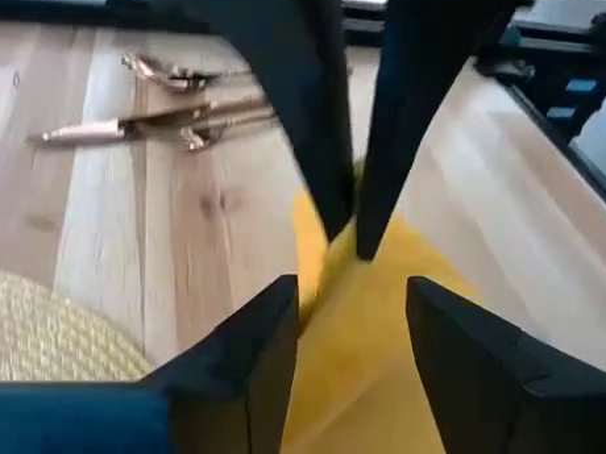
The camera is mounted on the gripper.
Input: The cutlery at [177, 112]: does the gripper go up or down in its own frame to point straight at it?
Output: up
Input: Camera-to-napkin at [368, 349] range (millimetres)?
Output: 220
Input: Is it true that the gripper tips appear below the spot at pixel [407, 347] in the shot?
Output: no
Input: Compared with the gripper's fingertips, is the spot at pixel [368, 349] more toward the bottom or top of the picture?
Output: bottom
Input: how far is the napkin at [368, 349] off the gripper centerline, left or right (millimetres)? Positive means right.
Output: 15
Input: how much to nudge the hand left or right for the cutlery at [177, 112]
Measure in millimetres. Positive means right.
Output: -115
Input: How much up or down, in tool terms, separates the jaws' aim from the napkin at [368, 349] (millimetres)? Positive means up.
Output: -82
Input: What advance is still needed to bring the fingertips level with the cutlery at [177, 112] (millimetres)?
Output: 227
